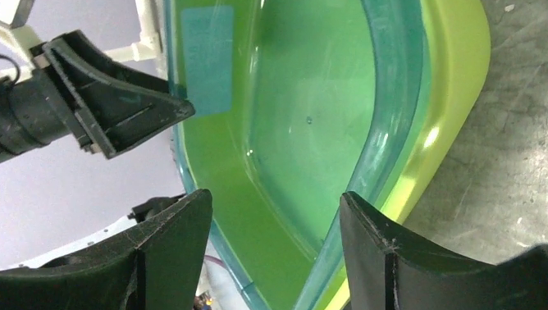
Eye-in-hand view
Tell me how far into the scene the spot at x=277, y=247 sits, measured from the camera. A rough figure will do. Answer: The estimated depth of the spot at x=277, y=247 from the camera is 16 inches.
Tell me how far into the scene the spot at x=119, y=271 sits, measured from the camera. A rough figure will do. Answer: The estimated depth of the spot at x=119, y=271 from the camera is 3 inches.
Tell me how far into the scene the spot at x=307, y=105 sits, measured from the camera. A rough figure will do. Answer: The estimated depth of the spot at x=307, y=105 from the camera is 13 inches.
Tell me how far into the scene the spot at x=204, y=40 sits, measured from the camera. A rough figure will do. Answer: The estimated depth of the spot at x=204, y=40 from the camera is 13 inches.
